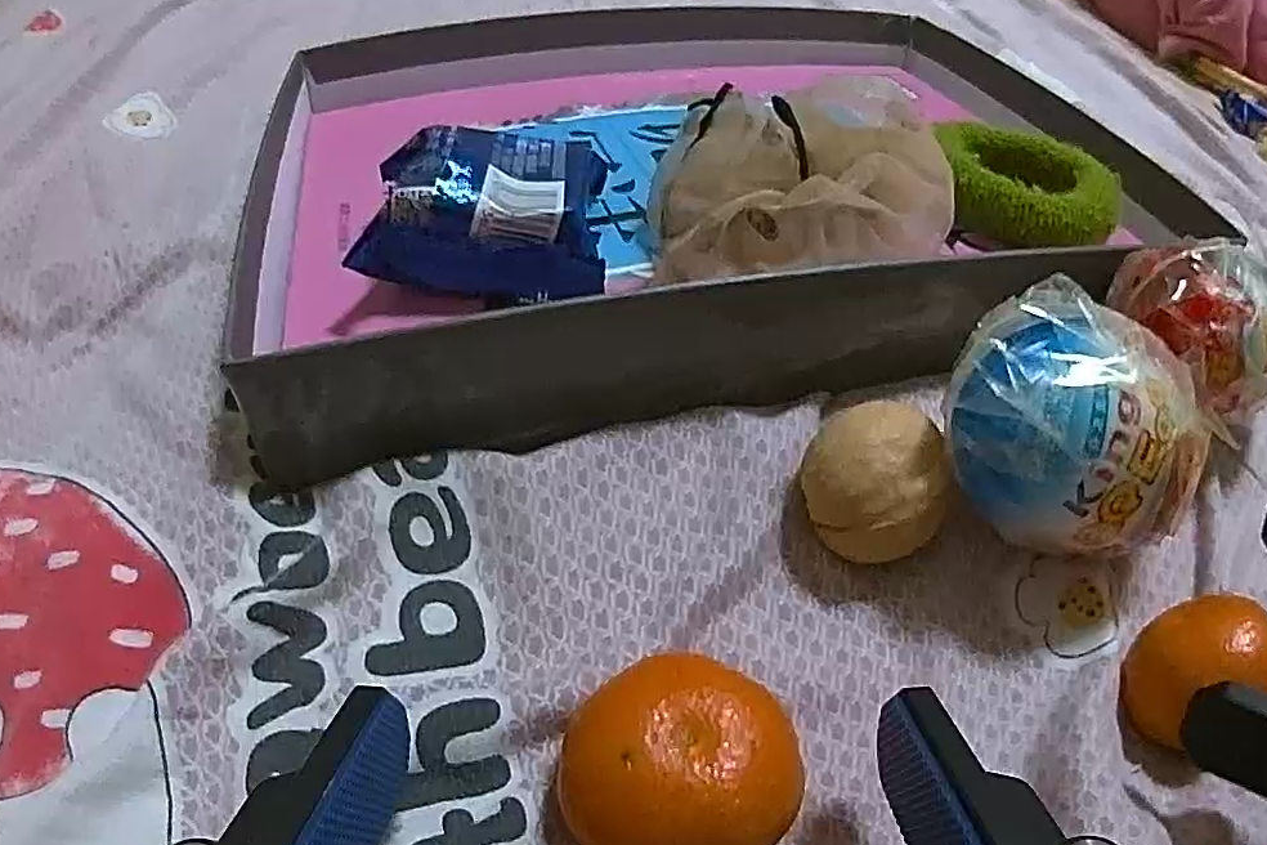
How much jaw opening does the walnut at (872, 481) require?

1.2 inches

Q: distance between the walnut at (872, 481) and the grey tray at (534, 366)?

2.8 inches

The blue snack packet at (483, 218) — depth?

7.2 inches

